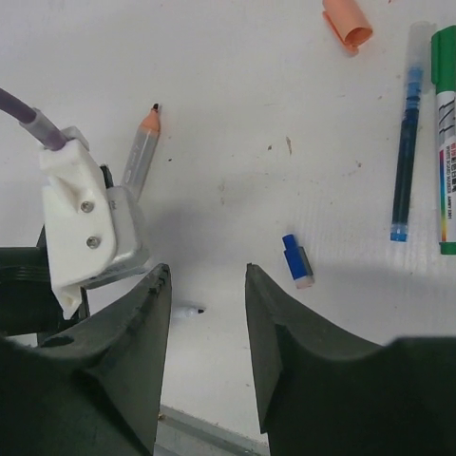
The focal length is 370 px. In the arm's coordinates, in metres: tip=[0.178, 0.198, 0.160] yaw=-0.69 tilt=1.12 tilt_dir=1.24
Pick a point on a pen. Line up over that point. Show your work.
Pen: at (444, 71)
Spot straight below the gripper: (324, 275)
Gap right in the picture ≈ 0.081 m
Gap up in the picture ≈ 0.123 m
Picture right, in the arm's axes = (cos(yaw), sin(yaw)) = (cos(-0.69), sin(-0.69)) = (0.771, -0.637)
Picture up, in the arm's axes = (-sin(yaw), cos(yaw)) = (0.637, 0.771)
Move = gap right × picture right + gap up × picture up = 0.081 × (0.771, -0.637) + 0.123 × (0.637, 0.771) = (0.141, 0.043) m
Goal = tip + move = (0.178, 0.198) + (0.141, 0.043) = (0.319, 0.241) m
Length of the move = √(0.141² + 0.043²) = 0.147 m
Lined up to begin with (within 0.02 m)? 0.147 ≥ 0.02, so no
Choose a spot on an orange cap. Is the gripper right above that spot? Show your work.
Orange cap: at (342, 14)
Spot straight below the gripper: (324, 275)
Gap right in the picture ≈ 0.026 m
Gap up in the picture ≈ 0.178 m
Picture right, in the arm's axes = (cos(yaw), sin(yaw)) = (cos(-0.69), sin(-0.69)) = (0.771, -0.637)
Picture up, in the arm's axes = (-sin(yaw), cos(yaw)) = (0.637, 0.771)
Move = gap right × picture right + gap up × picture up = 0.026 × (0.771, -0.637) + 0.178 × (0.637, 0.771) = (0.133, 0.121) m
Goal = tip + move = (0.178, 0.198) + (0.133, 0.121) = (0.311, 0.319) m
Length of the move = √(0.133² + 0.121²) = 0.180 m
Lined up (within 0.02 m)? 0.180 ≥ 0.02, so no
